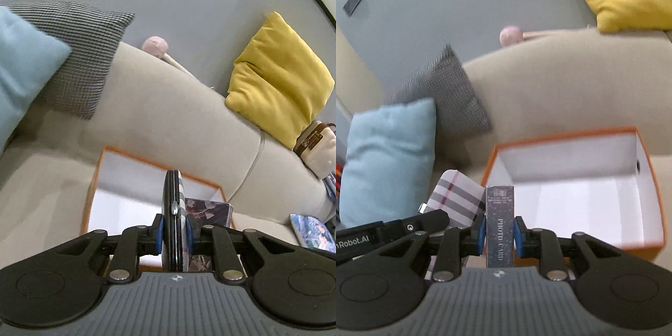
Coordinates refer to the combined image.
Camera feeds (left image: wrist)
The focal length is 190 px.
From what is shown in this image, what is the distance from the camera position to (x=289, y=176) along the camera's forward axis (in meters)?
0.654

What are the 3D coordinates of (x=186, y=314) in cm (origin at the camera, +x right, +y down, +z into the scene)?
(0.5, 4.1, 4.2)

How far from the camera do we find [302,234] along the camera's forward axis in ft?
2.173

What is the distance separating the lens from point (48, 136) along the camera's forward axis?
1.345 feet

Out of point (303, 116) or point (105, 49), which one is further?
point (303, 116)

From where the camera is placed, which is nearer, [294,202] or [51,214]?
[51,214]

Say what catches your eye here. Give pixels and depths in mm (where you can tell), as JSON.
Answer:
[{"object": "flat plaid case", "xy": [176, 220], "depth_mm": 121}, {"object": "orange box", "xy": [90, 199]}, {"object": "dark photo card box", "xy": [207, 211]}, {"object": "beige sofa", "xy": [163, 108], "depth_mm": 454}]

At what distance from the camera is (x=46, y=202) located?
319mm

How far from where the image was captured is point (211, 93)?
1.655 ft

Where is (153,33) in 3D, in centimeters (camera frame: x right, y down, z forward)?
(-4.8, -40.8, 48.0)

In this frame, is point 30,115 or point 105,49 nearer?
point 105,49

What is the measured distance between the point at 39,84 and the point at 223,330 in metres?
0.376

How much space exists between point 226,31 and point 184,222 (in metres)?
0.616

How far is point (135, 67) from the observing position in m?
0.406

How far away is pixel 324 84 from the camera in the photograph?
0.483 metres

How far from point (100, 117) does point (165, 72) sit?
190 mm

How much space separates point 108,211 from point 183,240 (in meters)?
0.280

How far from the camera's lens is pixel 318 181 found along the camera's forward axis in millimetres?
755
